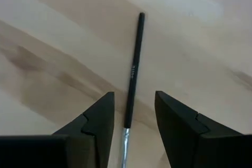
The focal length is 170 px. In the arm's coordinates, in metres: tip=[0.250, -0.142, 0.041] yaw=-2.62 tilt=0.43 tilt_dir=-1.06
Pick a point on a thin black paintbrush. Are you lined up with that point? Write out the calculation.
Thin black paintbrush: pixel (133, 67)
Where the gripper would land: (133, 96)
Offset right in the image ≈ 0.000 m
Offset up in the image ≈ 0.026 m
Image right, in the arm's axes = (cos(yaw), sin(yaw)) = (cos(-2.62), sin(-2.62)) = (-0.867, -0.498)
Image up, in the arm's axes = (-sin(yaw), cos(yaw)) = (0.498, -0.867)
Move = offset right · image right + offset up · image up = 0.000 · (-0.867, -0.498) + 0.026 · (0.498, -0.867) = (0.013, -0.023) m
Target = tip + move = (0.250, -0.142) + (0.013, -0.023) = (0.263, -0.165) m
Length of the move = √(0.013² + (-0.023)²) = 0.026 m
Lined up (within 0.02 m)? 0.026 ≥ 0.02, so no
